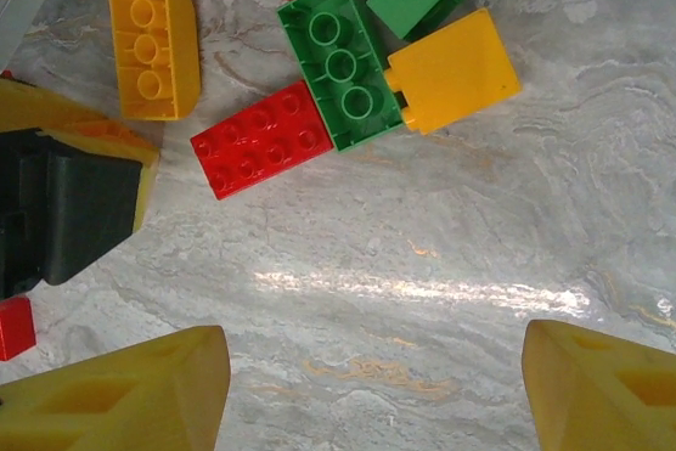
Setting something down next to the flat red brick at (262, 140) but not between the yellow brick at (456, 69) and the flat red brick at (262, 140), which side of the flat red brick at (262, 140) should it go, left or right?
Left.
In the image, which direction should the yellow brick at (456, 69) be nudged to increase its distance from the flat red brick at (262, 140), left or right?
Right.
